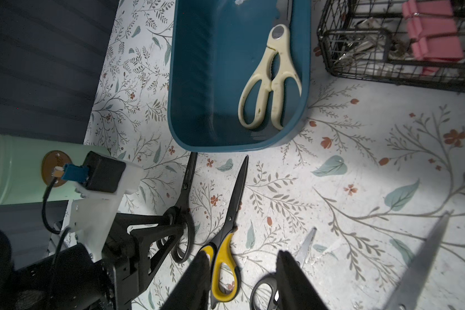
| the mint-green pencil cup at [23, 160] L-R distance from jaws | 33.7 cm to the left |
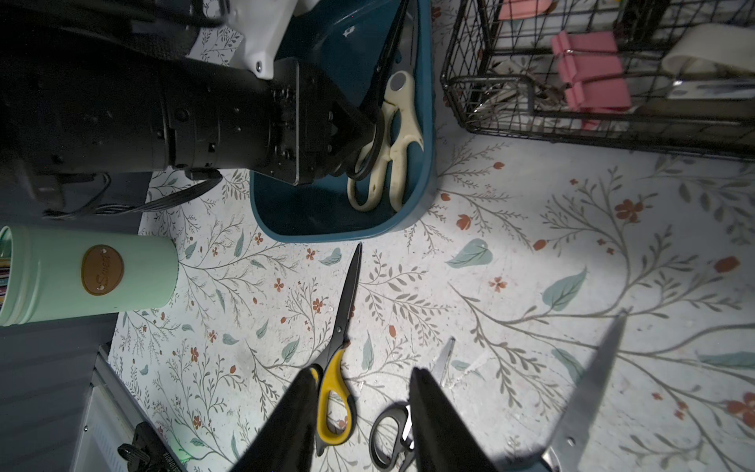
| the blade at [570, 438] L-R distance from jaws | 12.4 cm to the right |
